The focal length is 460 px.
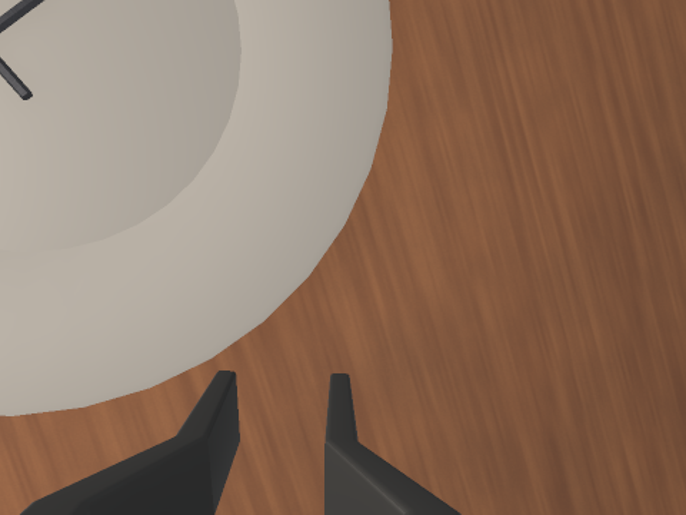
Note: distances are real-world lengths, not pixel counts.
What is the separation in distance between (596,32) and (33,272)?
0.245 metres

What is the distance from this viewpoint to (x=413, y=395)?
194mm

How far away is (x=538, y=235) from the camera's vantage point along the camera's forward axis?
198 millimetres

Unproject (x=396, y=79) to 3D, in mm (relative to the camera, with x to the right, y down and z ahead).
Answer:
(22, -72, 188)

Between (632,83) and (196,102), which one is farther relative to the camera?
(632,83)

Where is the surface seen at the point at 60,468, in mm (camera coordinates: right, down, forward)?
(-108, 80, 177)

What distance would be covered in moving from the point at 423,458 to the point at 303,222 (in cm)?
11.2

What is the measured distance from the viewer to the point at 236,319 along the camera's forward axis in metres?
0.169

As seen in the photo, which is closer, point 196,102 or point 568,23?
point 196,102

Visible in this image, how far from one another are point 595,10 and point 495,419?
0.594 feet

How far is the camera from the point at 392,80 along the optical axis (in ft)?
0.617

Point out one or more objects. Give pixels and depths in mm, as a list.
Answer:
- plate (113, 186): 172 mm

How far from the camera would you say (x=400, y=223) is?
19.0 cm

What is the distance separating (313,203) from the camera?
0.564 feet

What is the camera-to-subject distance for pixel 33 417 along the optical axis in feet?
0.575

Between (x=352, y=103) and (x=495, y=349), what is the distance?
117mm

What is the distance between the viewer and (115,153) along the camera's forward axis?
172 mm
